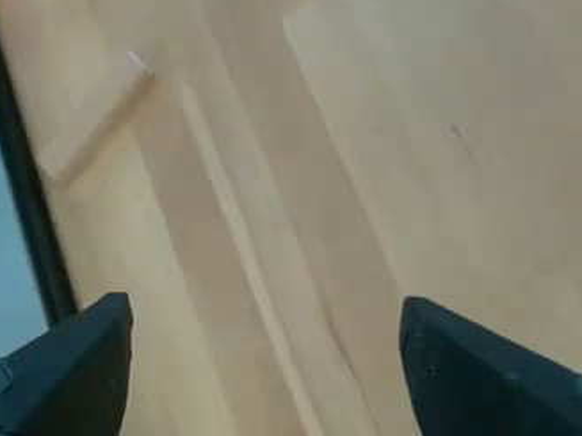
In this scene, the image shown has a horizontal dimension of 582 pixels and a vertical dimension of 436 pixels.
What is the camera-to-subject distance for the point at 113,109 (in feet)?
1.527

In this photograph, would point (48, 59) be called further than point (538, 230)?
Yes

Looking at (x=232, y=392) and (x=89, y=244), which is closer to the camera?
(x=232, y=392)

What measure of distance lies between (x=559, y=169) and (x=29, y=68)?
1.442ft

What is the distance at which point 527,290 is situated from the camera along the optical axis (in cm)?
36.0

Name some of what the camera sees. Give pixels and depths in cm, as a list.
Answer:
- black frame rail [8,146]: 48.6 cm

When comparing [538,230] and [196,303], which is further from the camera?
[196,303]

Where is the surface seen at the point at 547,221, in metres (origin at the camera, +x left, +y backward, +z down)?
(-0.149, -0.361, 0.002)

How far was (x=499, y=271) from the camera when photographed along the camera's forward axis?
1.202 ft

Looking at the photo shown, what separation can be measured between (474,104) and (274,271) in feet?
0.559

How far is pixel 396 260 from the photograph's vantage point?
386 millimetres

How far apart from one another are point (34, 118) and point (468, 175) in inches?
14.51

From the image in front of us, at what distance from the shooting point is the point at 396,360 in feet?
1.246

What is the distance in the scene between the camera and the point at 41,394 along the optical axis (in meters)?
0.063

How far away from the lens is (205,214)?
0.434 metres

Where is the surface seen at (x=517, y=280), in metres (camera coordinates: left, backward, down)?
(-0.133, -0.363, 0.037)

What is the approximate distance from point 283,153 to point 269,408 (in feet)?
0.590

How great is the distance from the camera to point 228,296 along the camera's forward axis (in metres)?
0.421
